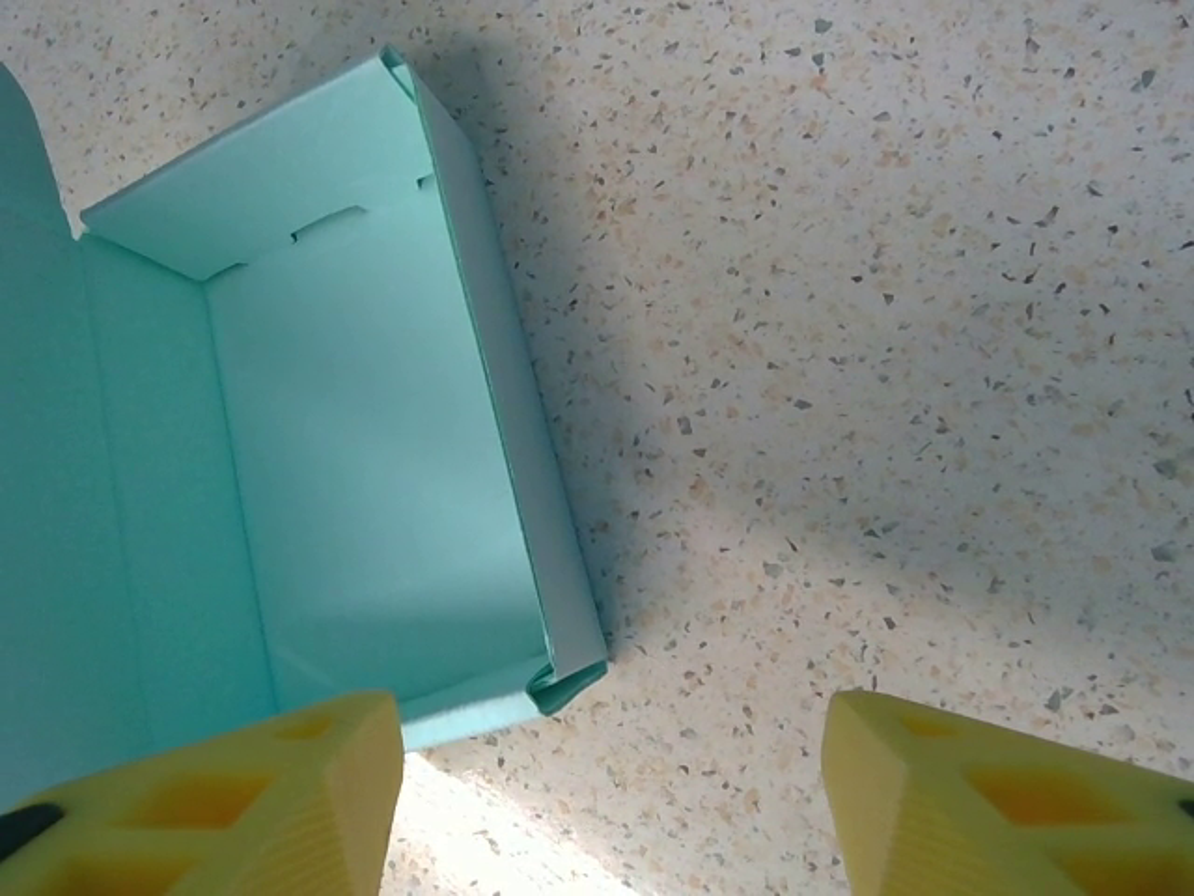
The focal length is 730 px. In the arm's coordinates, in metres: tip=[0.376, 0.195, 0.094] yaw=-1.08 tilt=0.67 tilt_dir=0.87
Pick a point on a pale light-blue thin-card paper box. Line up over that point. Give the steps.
Pale light-blue thin-card paper box: pixel (284, 493)
Going straight down, the gripper lands at: (710, 656)
Gap right in the image ≈ -0.124 m
Gap up in the image ≈ 0.042 m
Image right, in the arm's axes = (cos(yaw), sin(yaw)) = (cos(-1.08), sin(-1.08)) = (0.471, -0.882)
Image up, in the arm's axes = (-sin(yaw), cos(yaw)) = (0.882, 0.471)
Move = gap right × image right + gap up × image up = -0.124 × (0.471, -0.882) + 0.042 × (0.882, 0.471) = (-0.021, 0.129) m
Goal = tip + move = (0.376, 0.195) + (-0.021, 0.129) = (0.355, 0.324) m
Length of the move = √((-0.021)² + 0.129²) = 0.131 m
Already lined up (within 0.02 m)? 0.131 ≥ 0.02, so no
